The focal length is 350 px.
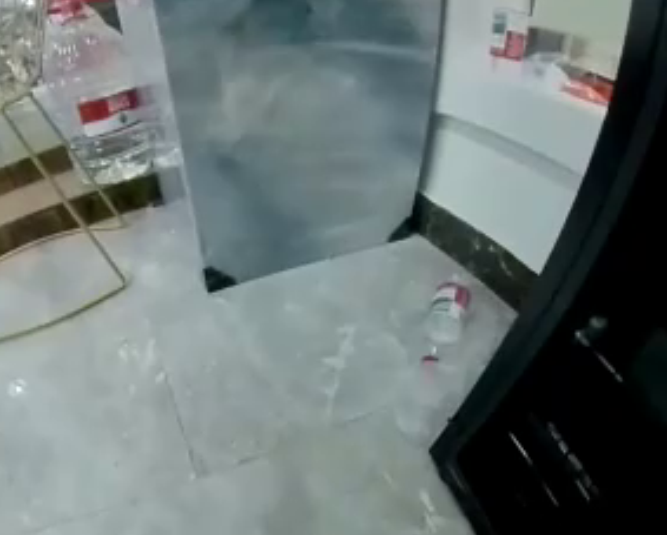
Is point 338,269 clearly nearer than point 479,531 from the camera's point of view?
No

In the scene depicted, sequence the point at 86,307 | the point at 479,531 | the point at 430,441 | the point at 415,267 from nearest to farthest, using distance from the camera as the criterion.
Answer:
the point at 479,531 → the point at 430,441 → the point at 86,307 → the point at 415,267

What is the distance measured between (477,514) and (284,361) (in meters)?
0.381

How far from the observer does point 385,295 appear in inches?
30.94

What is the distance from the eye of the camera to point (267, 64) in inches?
22.88

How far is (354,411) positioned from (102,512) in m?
0.413

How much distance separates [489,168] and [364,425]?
0.578 meters

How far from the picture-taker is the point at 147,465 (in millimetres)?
410

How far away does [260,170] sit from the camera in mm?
671

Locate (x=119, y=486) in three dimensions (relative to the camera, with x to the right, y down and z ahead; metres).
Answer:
(-0.293, 0.300, 0.374)

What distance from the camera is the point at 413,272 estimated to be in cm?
86.7

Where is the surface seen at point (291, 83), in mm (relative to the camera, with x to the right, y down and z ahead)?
(-58, -314, 618)

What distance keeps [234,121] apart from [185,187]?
14.4cm

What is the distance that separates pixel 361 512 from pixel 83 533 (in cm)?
39.1

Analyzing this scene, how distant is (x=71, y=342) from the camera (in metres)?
0.584

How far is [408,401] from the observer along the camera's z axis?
0.521 metres

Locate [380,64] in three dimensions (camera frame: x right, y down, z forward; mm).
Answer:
(100, -378, 689)

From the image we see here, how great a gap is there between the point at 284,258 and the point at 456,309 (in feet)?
1.204

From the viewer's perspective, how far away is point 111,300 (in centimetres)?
69.8

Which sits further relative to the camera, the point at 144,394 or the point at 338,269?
the point at 338,269

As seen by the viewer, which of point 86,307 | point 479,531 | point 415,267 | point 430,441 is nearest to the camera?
point 479,531

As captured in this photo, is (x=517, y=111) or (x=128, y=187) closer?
(x=517, y=111)

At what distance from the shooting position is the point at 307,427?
0.506 m
